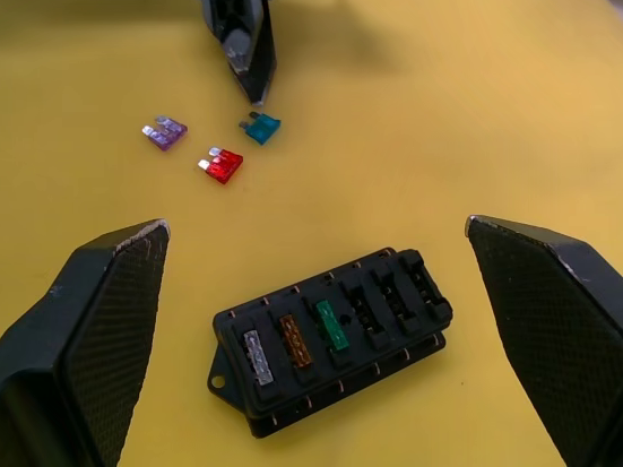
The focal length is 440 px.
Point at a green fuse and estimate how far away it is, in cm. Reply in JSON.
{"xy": [331, 326], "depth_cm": 17.5}
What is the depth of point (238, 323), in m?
0.176
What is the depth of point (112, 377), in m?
0.070
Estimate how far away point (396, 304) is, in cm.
19.0
